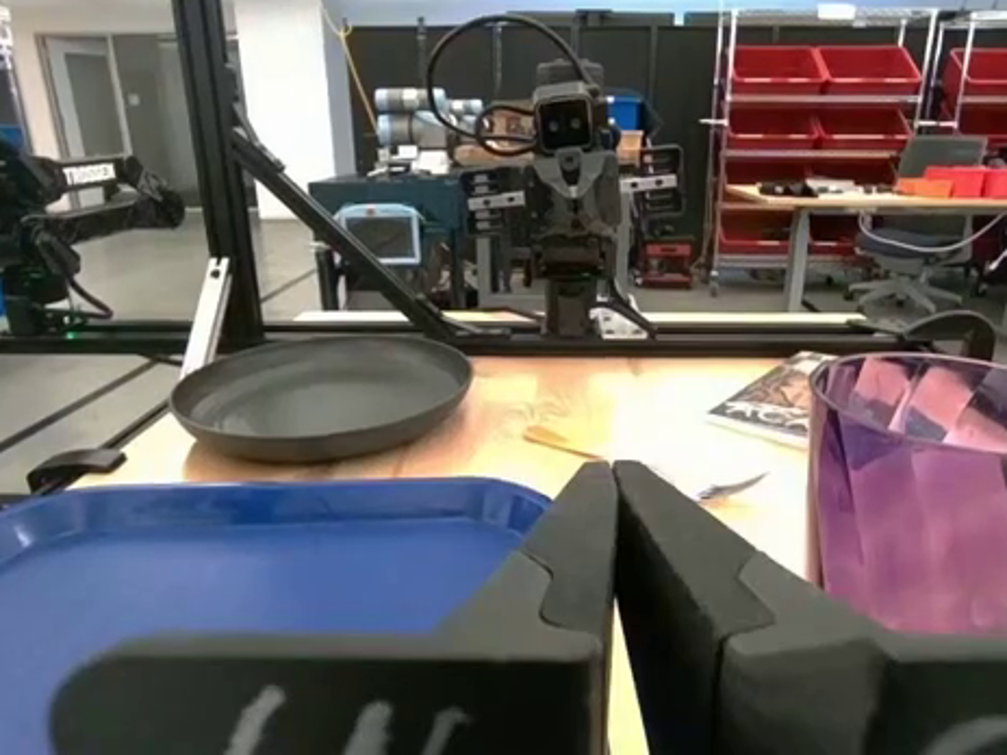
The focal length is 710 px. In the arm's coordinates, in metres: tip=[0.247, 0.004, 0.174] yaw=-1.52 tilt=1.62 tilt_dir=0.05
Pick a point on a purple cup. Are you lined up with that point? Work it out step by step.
Purple cup: at (966, 450)
Spot straight below the gripper: below the picture
Error right in the picture ≈ 0.103 m
Error up in the picture ≈ 0.072 m
Picture right, in the arm's axes = (cos(yaw), sin(yaw)) = (cos(-1.52), sin(-1.52)) = (0.051, -0.999)
Picture up, in the arm's axes = (-sin(yaw), cos(yaw)) = (0.999, 0.051)
Move = error right × picture right + error up × picture up = 0.103 × (0.051, -0.999) + 0.072 × (0.999, 0.051) = (0.077, -0.099) m
Target = tip + move = (0.247, 0.004) + (0.077, -0.099) = (0.324, -0.095) m
Length of the move = √(0.077² + (-0.099)²) = 0.125 m
Lined up (within 0.02 m)? 0.125 ≥ 0.02, so no
